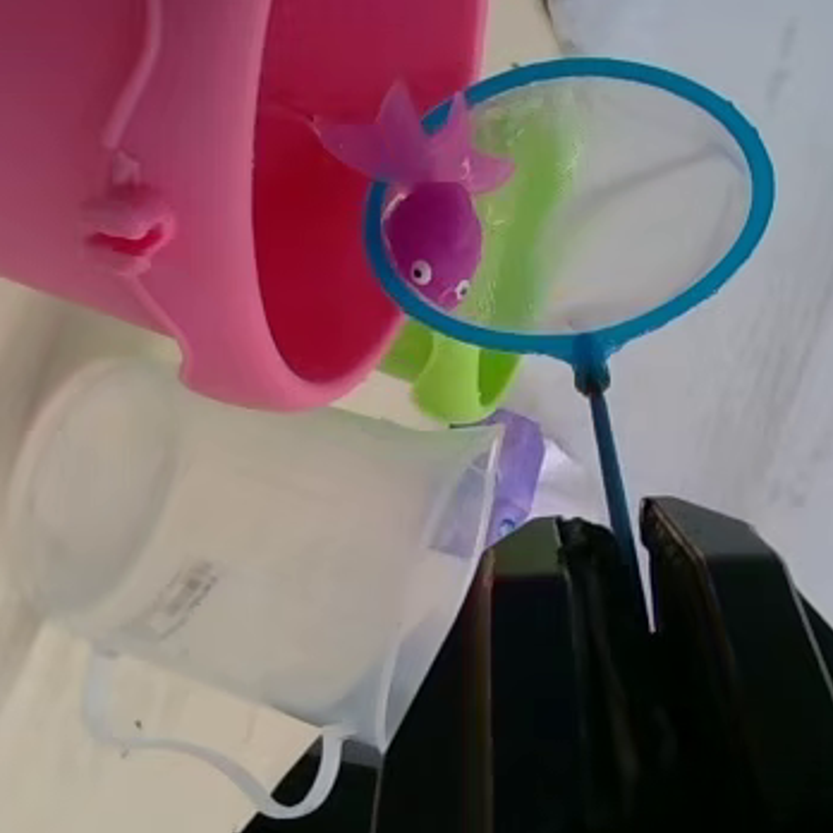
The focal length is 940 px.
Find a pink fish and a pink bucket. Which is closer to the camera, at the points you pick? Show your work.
Pink fish: pixel (434, 173), depth: about 17.0 cm
Pink bucket: pixel (94, 137), depth: about 12.7 cm
Depths: 12.7 < 17.0
Answer: pink bucket
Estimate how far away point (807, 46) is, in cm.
65.8
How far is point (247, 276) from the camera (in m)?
0.145
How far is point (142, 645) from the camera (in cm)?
26.4
